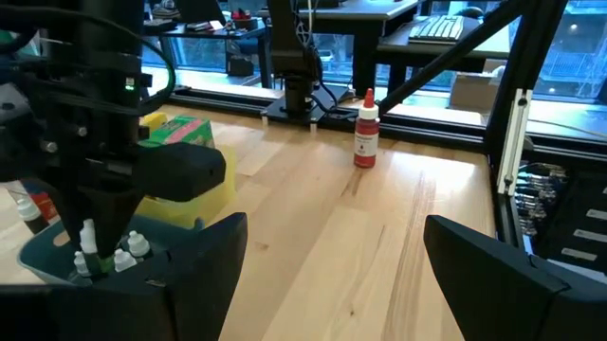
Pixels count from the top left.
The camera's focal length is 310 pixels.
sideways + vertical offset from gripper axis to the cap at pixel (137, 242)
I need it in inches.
Move the gripper 7 in to the left and 4 in down.
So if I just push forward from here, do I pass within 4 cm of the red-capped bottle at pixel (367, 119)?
nope
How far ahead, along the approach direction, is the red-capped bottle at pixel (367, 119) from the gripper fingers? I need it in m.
0.35 m in the pointing direction.
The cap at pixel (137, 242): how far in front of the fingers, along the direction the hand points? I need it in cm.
Roughly 17 cm.
